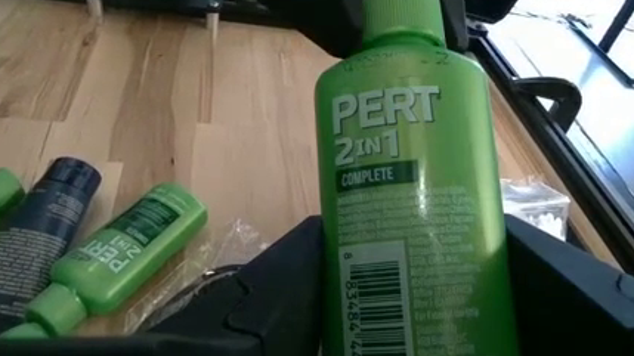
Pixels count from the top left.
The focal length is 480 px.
Does the gap between the lens and the spot at pixel (x=327, y=120) exceed 200 millimetres? No.
Does the gap between the lens and the dark tube @ (x=30, y=238) exceed 600 millimetres? No.
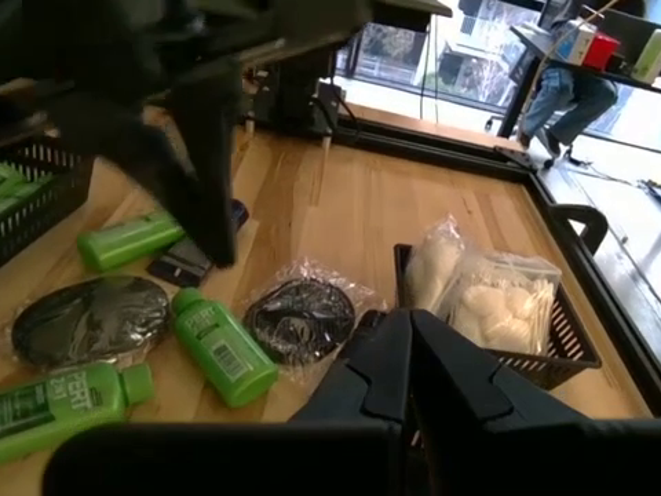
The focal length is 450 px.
Does the gap between the lens and the spot at pixel (x=574, y=19) exceed 1000 millimetres? Yes.
Does the gap between the lens and the grey disc @ (x=87, y=320) exceed 200 millimetres? Yes.
